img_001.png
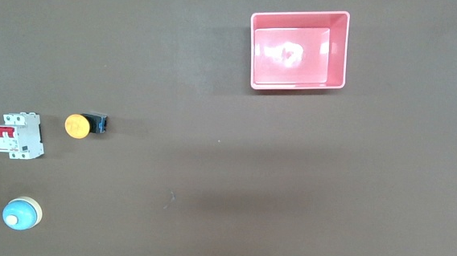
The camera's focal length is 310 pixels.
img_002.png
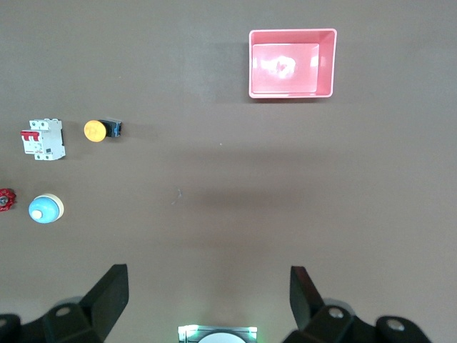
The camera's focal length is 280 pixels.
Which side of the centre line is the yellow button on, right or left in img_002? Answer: left
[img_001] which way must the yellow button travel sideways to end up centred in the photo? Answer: right
